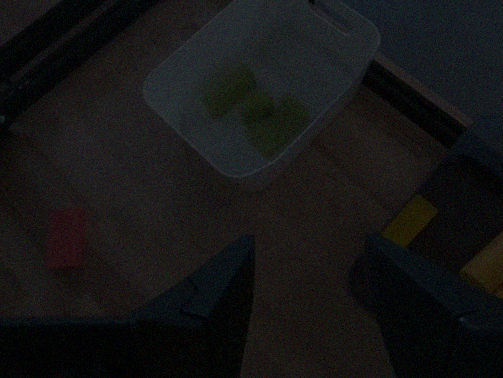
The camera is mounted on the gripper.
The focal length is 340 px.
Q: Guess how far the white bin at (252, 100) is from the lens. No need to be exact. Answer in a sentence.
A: The white bin at (252, 100) has a depth from the camera of 14 in.
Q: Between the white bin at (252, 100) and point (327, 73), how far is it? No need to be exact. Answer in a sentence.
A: The actual distance between point (327, 73) and the white bin at (252, 100) is close to 4 in.
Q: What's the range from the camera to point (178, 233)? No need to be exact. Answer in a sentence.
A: By my estimate, point (178, 233) is 14 in from the camera.
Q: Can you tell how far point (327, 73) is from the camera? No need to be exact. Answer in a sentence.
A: From where the picture was taken, point (327, 73) is about 15 in away.
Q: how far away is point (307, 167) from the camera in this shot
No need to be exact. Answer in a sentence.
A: Point (307, 167) is at a depth of 14 in.
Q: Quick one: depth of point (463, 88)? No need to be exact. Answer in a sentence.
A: Seen from the camera, point (463, 88) lies at a depth of 50 in.
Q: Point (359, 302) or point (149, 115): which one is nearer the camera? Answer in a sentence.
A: Point (359, 302) and point (149, 115) differ in depth, and the closer of them is point (359, 302).
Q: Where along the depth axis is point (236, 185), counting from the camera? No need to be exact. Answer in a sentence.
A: Looking through the camera, point (236, 185) is about 14 in away.
